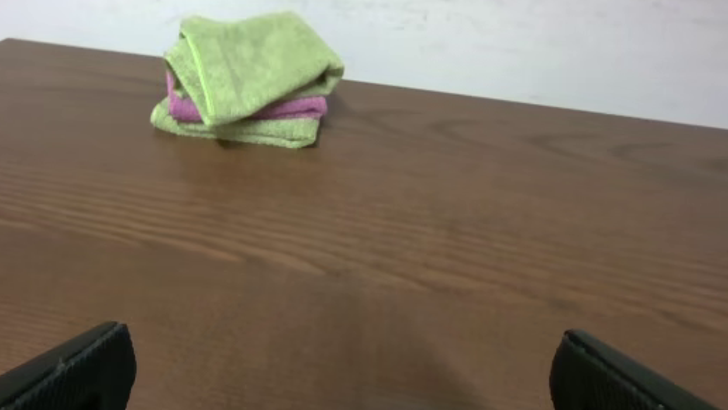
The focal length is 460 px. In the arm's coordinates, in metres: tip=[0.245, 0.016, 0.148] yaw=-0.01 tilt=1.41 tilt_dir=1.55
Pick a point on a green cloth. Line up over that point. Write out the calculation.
Green cloth: pixel (256, 61)
Where the gripper would land: below the picture
Error right in the picture: about -0.075 m
Error up in the picture: about 0.379 m
Picture right, in the arm's axes = (cos(yaw), sin(yaw)) = (cos(-0.01), sin(-0.01)) = (1.000, -0.010)
Picture up, in the arm's axes = (-sin(yaw), cos(yaw)) = (0.010, 1.000)
Move = error right * picture right + error up * picture up = -0.075 * (1.000, -0.010) + 0.379 * (0.010, 1.000) = (-0.071, 0.380) m
New position = tip + move = (0.245, 0.016) + (-0.071, 0.380) = (0.174, 0.396) m
Length of the move = sqrt((-0.071)^2 + 0.380^2) = 0.387 m
Lined up before moving (within 0.02 m)? 0.387 >= 0.02, so no
